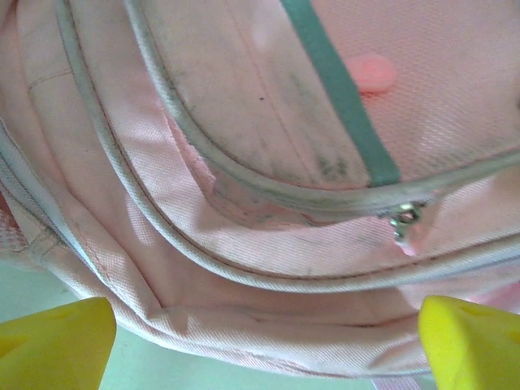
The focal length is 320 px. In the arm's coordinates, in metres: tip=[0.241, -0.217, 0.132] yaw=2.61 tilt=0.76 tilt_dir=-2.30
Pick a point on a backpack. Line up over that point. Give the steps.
Backpack: at (288, 241)
Going straight down, the gripper lands at: (248, 303)
Gap right in the image ≈ 0.013 m
Gap up in the image ≈ 0.023 m
Image right, in the arm's axes = (cos(yaw), sin(yaw)) = (cos(2.61), sin(2.61)) = (-0.862, 0.507)
Image up, in the arm's axes = (-sin(yaw), cos(yaw)) = (-0.507, -0.862)
Move = gap right × image right + gap up × image up = 0.013 × (-0.862, 0.507) + 0.023 × (-0.507, -0.862) = (-0.023, -0.013) m
Goal = tip + move = (0.241, -0.217) + (-0.023, -0.013) = (0.218, -0.230) m
Distance to move = √((-0.023)² + (-0.013)²) = 0.026 m
Lined up already (within 0.02 m)? 0.026 ≥ 0.02, so no
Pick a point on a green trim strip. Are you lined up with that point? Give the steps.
Green trim strip: at (353, 109)
Going straight down, the gripper lands at: (248, 303)
Gap right in the image ≈ 0.025 m
Gap up in the image ≈ 0.059 m
Image right, in the arm's axes = (cos(yaw), sin(yaw)) = (cos(2.61), sin(2.61)) = (-0.862, 0.507)
Image up, in the arm's axes = (-sin(yaw), cos(yaw)) = (-0.507, -0.862)
Move = gap right × image right + gap up × image up = 0.025 × (-0.862, 0.507) + 0.059 × (-0.507, -0.862) = (-0.051, -0.038) m
Goal = tip + move = (0.241, -0.217) + (-0.051, -0.038) = (0.190, -0.255) m
Distance to move = √((-0.051)² + (-0.038)²) = 0.064 m
Lined up (within 0.02 m)? 0.064 ≥ 0.02, so no
